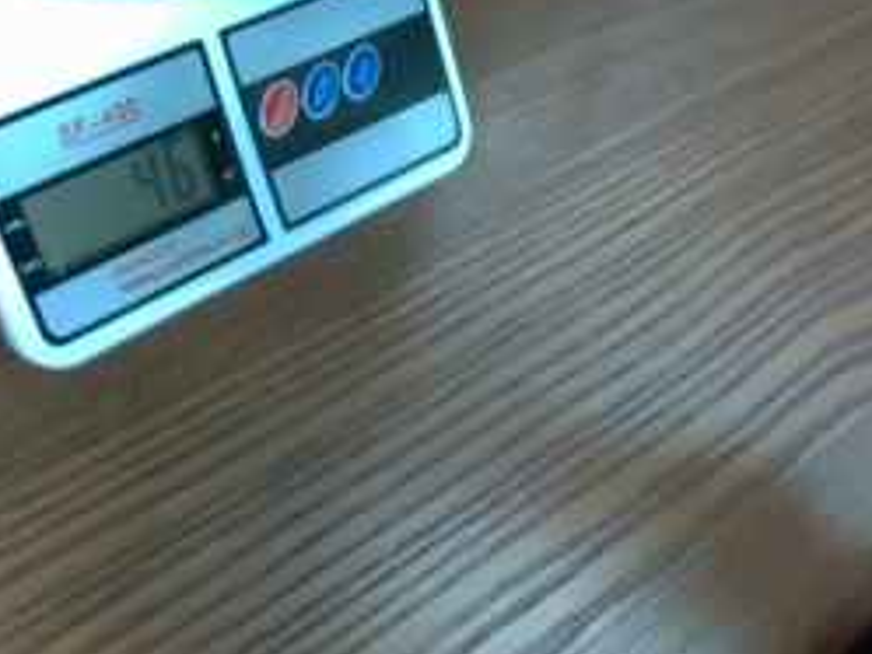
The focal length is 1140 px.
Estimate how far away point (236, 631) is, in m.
0.319
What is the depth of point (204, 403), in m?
0.312
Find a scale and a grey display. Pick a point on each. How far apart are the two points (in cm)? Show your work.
Scale: pixel (183, 96), depth ≈ 28.4 cm
Grey display: pixel (152, 183), depth ≈ 28.3 cm
Difference across the image ≈ 2.3 cm
Depth difference = 28.4 - 28.3 = 0.1 cm
Total distance = sqrt(difference across the image^2 + depth difference^2) = sqrt(2.3^2 + 0.1^2) = 2.3 cm
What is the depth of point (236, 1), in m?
0.289
